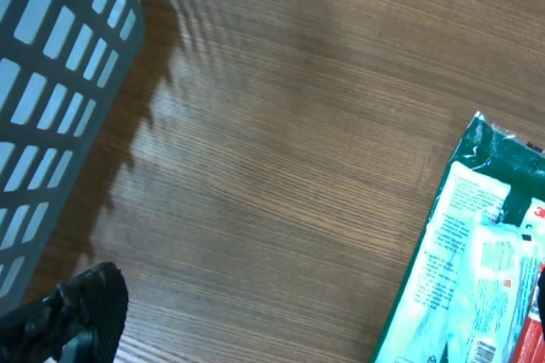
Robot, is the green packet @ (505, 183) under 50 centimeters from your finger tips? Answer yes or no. Yes
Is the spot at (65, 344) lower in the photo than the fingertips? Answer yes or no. Yes
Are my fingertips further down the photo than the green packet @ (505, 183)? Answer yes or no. Yes
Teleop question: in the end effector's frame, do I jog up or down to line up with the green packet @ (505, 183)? Down
